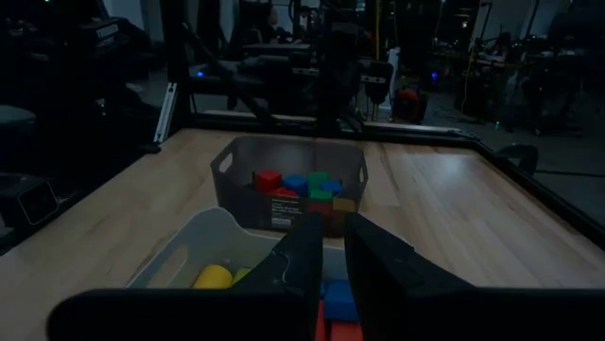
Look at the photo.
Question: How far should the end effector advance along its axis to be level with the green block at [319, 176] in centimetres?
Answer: 35.2 cm

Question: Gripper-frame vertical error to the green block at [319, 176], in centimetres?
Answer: Down: 12.1 cm

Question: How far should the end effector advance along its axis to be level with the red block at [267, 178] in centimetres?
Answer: 32.1 cm

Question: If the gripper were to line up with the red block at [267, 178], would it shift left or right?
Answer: Left

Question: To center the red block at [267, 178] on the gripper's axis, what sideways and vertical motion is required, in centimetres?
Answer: Left: 6.6 cm, down: 11.2 cm

